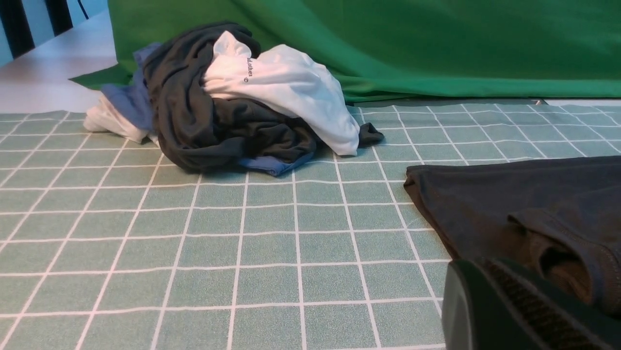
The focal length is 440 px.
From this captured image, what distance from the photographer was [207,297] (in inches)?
12.29

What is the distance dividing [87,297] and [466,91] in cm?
53.8

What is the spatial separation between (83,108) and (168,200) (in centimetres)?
26.6

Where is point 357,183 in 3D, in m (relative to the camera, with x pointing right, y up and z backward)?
(0.046, -0.003, -0.443)

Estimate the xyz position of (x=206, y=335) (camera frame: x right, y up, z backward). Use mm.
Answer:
(-68, -100, -286)

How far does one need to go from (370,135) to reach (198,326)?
30.1 centimetres

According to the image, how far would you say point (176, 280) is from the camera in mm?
326

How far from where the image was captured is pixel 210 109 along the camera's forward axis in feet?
1.404

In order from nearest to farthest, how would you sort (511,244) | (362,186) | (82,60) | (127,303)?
(127,303) → (511,244) → (362,186) → (82,60)

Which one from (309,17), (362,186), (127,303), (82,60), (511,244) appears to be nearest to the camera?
(127,303)

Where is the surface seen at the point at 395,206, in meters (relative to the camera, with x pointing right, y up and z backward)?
(0.078, -0.024, -0.410)

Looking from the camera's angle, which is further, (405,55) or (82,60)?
(82,60)

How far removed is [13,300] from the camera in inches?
12.08

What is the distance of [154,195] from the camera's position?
418mm

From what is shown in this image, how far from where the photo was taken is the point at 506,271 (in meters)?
0.106

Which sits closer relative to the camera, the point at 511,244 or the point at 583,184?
the point at 511,244

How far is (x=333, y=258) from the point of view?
0.349 meters

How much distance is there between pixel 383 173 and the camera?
461mm

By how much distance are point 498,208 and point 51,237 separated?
388 millimetres

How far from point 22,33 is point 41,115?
52.1 cm

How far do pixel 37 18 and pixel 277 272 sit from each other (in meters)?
0.989

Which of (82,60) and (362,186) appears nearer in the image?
(362,186)

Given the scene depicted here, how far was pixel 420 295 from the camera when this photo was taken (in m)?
0.319
